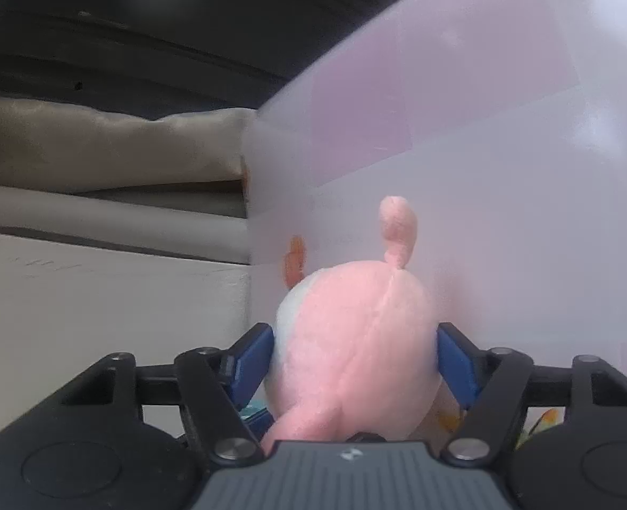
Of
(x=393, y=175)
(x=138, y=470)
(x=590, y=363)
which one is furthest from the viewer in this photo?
(x=393, y=175)

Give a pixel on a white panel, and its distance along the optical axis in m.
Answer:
[79, 307], 0.331 m

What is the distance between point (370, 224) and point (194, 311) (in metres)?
0.22

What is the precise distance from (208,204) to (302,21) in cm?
39.5

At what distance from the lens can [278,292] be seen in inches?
15.72

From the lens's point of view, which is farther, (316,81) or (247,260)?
(247,260)

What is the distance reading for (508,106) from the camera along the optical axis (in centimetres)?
19.8

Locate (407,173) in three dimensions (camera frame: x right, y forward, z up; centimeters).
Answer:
(6.4, 26.6, 5.6)

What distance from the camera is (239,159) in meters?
0.45

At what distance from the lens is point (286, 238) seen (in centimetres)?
38.8

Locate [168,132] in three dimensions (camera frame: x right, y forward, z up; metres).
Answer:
(-0.151, 0.377, 0.125)

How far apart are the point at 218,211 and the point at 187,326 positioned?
131mm

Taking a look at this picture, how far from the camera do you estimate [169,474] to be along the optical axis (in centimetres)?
5.2

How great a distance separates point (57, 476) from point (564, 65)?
0.828 ft

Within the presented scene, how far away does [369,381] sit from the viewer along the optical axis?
119mm

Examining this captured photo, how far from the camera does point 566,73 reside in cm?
16.5

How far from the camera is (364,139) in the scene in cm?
29.8

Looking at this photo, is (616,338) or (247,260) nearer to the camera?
(616,338)
